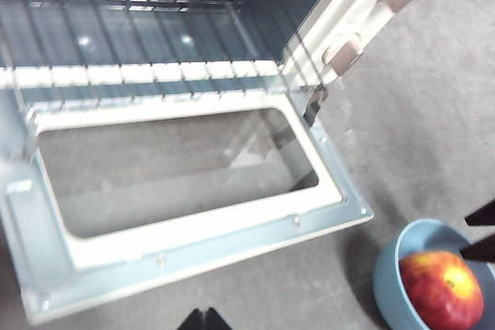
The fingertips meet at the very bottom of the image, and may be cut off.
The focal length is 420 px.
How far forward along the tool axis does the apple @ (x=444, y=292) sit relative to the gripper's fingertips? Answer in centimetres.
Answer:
Approx. 20.1 cm
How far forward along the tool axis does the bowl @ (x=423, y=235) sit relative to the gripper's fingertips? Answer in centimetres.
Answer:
Approx. 26.6 cm
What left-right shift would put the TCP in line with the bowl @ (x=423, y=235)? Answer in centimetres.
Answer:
20.7 cm right
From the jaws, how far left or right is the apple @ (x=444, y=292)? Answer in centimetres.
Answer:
19.6 cm right
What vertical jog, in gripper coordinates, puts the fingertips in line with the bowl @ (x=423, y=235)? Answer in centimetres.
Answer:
8.5 cm down
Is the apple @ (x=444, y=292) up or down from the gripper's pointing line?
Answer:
Down
